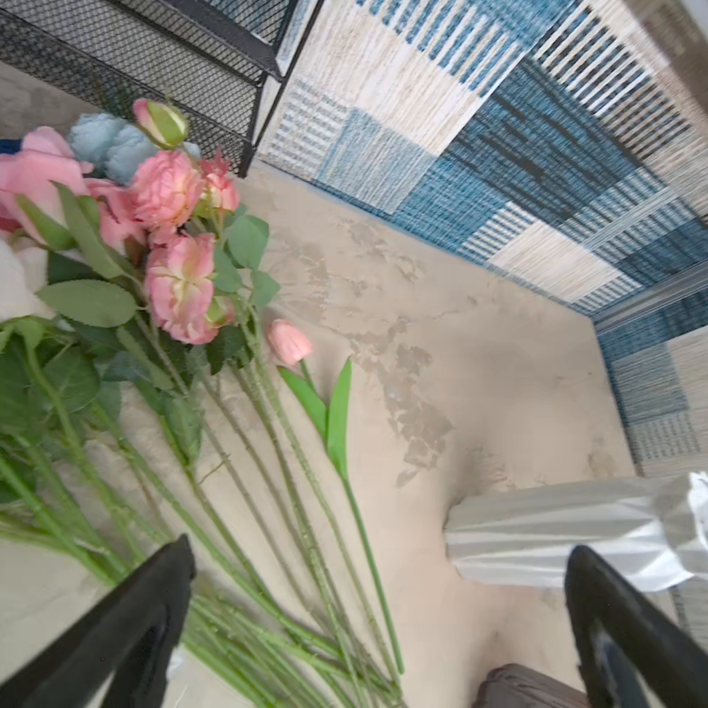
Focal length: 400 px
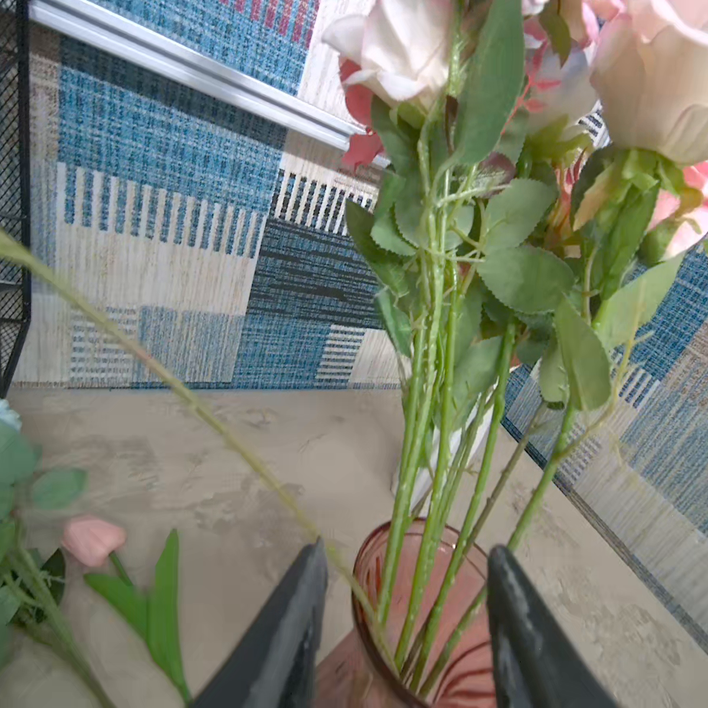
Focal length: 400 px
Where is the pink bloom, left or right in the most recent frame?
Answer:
left
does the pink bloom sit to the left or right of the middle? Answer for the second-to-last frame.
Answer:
left
